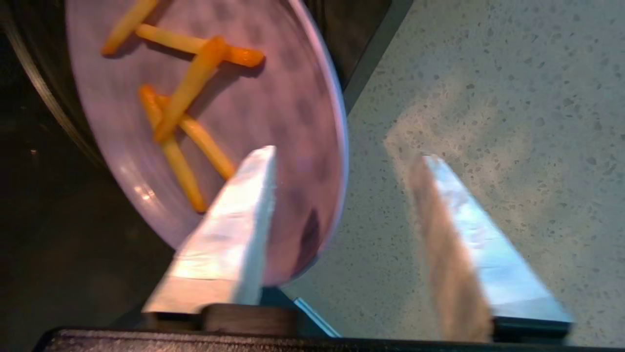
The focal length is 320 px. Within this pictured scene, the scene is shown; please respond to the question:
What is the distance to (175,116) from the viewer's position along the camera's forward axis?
18.2 centimetres

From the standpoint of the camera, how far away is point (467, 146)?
187 millimetres

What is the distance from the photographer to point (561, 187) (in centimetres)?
17.2

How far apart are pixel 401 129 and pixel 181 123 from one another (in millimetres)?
136

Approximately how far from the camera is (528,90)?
0.533ft

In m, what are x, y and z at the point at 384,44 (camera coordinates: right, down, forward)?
(0.041, -0.078, 0.186)

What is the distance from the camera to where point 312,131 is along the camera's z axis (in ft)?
0.475

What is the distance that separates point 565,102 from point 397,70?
8.8 cm

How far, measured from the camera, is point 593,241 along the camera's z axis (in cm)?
17.5

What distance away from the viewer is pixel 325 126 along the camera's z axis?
13.8 centimetres

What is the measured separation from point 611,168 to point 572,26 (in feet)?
0.241

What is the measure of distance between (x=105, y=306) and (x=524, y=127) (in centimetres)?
32.8

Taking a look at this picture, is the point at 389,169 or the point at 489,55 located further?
the point at 389,169

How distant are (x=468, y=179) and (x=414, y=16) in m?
0.101

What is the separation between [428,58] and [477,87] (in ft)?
0.102

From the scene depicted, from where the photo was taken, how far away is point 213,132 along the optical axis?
0.598 ft

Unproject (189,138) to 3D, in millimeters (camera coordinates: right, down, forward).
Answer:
(-75, -23, 190)

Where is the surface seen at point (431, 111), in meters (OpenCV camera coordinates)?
(0.071, -0.040, 0.190)

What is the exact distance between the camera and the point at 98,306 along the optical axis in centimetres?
25.6

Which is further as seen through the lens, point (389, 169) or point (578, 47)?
point (389, 169)

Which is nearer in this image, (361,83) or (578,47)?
(578,47)
